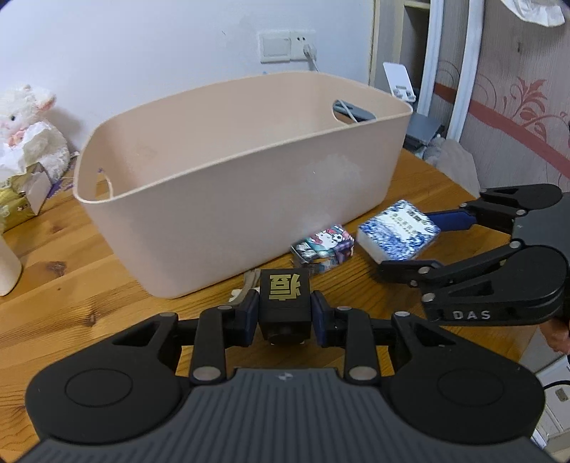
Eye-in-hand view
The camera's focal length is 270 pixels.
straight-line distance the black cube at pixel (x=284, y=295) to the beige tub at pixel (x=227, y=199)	6.6 cm
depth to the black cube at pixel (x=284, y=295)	14.7 cm
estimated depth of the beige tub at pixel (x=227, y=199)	15.8 cm
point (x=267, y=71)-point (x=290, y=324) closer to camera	Point (x=290, y=324)
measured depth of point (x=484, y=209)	16.6 cm
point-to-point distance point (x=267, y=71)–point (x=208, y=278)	61.5 cm
